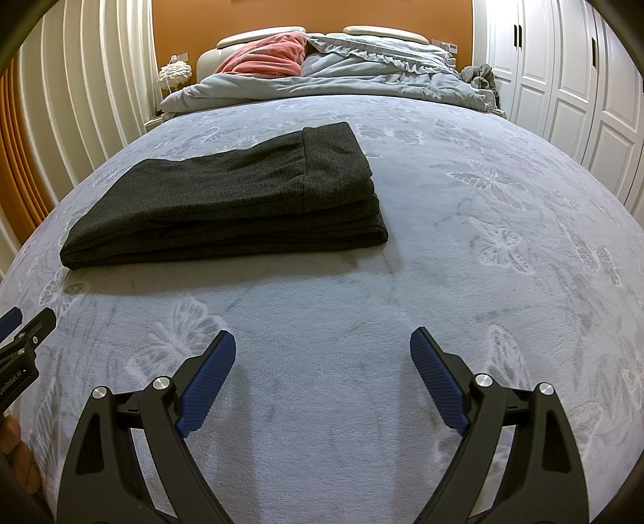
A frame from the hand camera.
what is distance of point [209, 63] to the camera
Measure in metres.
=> ~1.154 metres
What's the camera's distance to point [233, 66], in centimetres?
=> ~89.7 centimetres
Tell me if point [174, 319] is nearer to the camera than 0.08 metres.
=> no
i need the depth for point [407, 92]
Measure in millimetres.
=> ~834 millimetres
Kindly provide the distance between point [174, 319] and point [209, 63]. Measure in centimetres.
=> ~184.3 centimetres
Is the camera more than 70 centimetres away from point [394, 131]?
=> no
